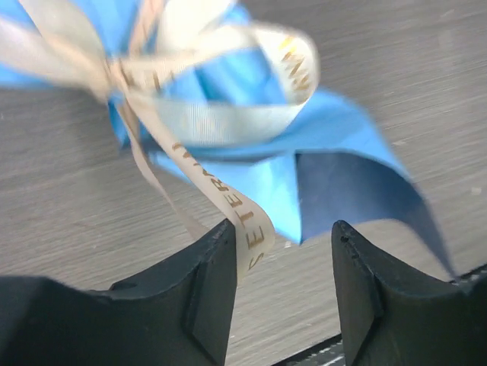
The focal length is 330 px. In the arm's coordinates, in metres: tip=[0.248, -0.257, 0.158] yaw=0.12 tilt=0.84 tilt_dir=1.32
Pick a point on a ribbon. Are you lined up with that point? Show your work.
Ribbon: at (54, 52)
Where the gripper would land if it went straight down: (278, 220)
Error right in the image ≈ -0.113 m
Error up in the image ≈ 0.096 m
Image right, in the arm's axes = (cos(yaw), sin(yaw)) = (cos(0.12), sin(0.12)) = (0.993, 0.120)
Image up, in the arm's axes = (-sin(yaw), cos(yaw)) = (-0.120, 0.993)
Move = error right * image right + error up * image up = -0.113 * (0.993, 0.120) + 0.096 * (-0.120, 0.993) = (-0.124, 0.082) m
New position = tip + move = (0.248, -0.257) + (-0.124, 0.082) = (0.124, -0.175) m
Distance to move = sqrt((-0.124)^2 + 0.082^2) = 0.149 m
Lined up (within 0.02 m)? 0.149 >= 0.02, so no
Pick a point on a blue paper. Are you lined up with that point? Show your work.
Blue paper: at (323, 175)
Where the gripper would land if it went straight down: (278, 220)
Error right in the image ≈ 0.088 m
Error up in the image ≈ 0.010 m
Image right, in the arm's axes = (cos(yaw), sin(yaw)) = (cos(0.12), sin(0.12)) = (0.993, 0.120)
Image up, in the arm's axes = (-sin(yaw), cos(yaw)) = (-0.120, 0.993)
Move = error right * image right + error up * image up = 0.088 * (0.993, 0.120) + 0.010 * (-0.120, 0.993) = (0.086, 0.020) m
New position = tip + move = (0.248, -0.257) + (0.086, 0.020) = (0.334, -0.237) m
Distance to move = sqrt(0.086^2 + 0.020^2) = 0.088 m
Lined up (within 0.02 m)? 0.088 >= 0.02, so no
